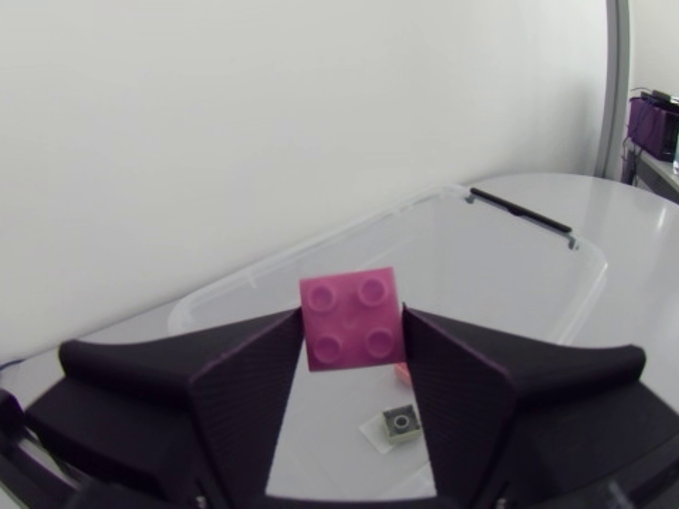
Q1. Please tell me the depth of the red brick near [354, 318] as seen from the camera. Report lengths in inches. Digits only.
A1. 3.9

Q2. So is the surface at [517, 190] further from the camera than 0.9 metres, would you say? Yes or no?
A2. no

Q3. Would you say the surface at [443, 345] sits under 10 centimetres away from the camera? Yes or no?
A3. yes

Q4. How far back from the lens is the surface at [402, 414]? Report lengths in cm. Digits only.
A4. 27.1

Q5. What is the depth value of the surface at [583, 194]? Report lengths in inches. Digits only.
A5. 23.0

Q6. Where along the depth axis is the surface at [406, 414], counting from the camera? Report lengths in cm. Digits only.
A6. 27.0

